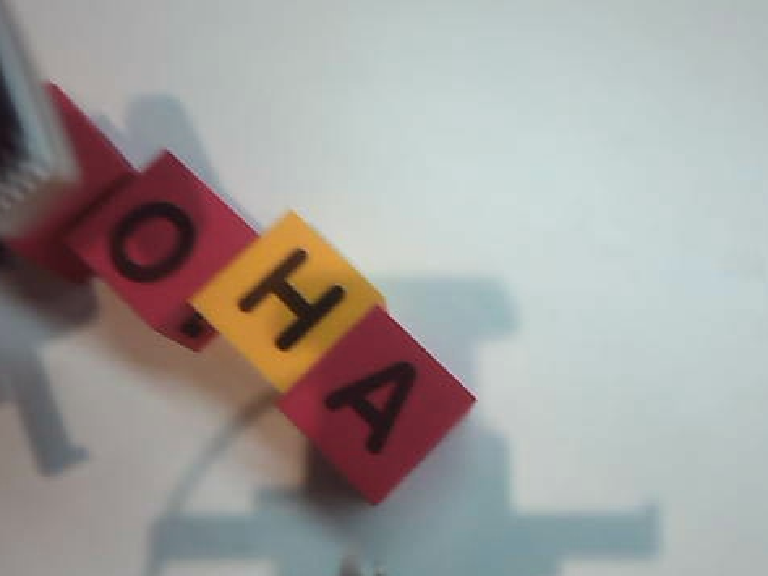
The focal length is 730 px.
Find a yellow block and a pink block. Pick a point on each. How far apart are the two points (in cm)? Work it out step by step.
Yellow block: at (255, 317), depth ~ 26.4 cm
Pink block: at (378, 402), depth ~ 25.7 cm
Offset across the image ~ 5.3 cm
Depth offset = 26.4 - 25.7 = 0.7 cm
Straight-line distance = sqrt(offset across the image**2 + depth offset**2) = sqrt(5.3**2 + 0.7**2) = 5.3 cm
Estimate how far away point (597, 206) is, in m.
0.329
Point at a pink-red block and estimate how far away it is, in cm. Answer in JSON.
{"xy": [104, 167], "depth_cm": 27.7}
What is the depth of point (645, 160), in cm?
33.4
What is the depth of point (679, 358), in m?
0.313
